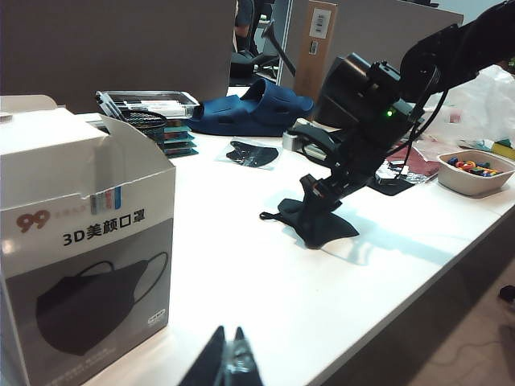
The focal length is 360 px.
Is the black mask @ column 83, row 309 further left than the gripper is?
Yes.
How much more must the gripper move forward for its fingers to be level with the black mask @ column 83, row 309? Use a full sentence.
The gripper's remaining advance to be level with the black mask @ column 83, row 309 is 121 millimeters.
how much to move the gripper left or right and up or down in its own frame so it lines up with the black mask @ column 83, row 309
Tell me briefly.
Move 119 millimeters left and 117 millimeters down.
